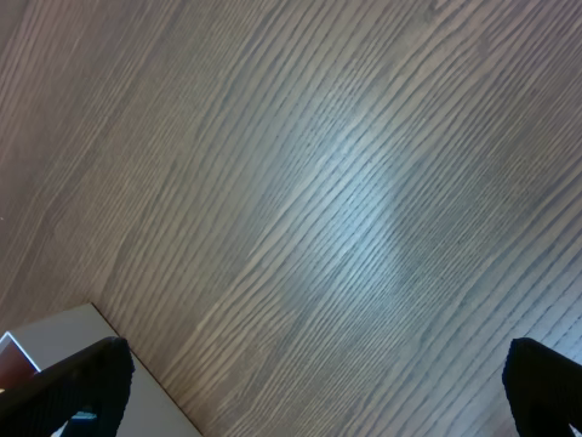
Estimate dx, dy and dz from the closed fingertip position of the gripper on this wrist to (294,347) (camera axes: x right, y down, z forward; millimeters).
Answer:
(-1, 86, 274)

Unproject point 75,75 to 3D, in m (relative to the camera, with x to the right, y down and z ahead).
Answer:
(-0.227, -0.151, 0.426)

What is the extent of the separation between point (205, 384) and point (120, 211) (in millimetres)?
198

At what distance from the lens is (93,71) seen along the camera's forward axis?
418 millimetres

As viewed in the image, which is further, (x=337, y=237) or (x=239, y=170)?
(x=239, y=170)

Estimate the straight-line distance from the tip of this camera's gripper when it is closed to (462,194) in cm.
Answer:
26.1

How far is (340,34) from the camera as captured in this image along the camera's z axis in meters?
0.335

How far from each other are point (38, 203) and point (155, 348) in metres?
0.212

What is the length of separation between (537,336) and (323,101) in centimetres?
26.2

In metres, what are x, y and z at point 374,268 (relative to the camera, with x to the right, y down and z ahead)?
(0.073, 0.044, 0.340)

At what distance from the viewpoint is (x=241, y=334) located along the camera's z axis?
385mm

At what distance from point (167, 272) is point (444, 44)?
331 millimetres

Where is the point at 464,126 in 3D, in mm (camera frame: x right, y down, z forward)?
(140, -74, 308)

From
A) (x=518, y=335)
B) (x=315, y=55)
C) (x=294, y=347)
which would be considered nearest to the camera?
(x=518, y=335)

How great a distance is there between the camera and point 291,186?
1.176ft

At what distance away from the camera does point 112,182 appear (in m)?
0.421

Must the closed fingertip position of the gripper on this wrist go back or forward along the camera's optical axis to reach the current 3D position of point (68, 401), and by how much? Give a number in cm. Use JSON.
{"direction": "back", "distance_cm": 1.9}

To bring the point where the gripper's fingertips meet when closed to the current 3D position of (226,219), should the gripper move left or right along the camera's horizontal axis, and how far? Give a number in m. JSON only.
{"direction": "left", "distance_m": 0.066}

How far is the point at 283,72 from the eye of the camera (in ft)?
1.159

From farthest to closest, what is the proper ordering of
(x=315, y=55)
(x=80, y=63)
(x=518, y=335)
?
(x=80, y=63)
(x=315, y=55)
(x=518, y=335)

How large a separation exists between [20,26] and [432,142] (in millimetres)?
457

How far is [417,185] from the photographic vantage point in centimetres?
32.3

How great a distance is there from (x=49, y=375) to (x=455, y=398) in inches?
13.19

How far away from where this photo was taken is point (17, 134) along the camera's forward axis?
0.457 metres

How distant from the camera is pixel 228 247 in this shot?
383 mm

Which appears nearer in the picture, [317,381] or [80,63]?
[317,381]

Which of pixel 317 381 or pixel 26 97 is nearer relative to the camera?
pixel 317 381
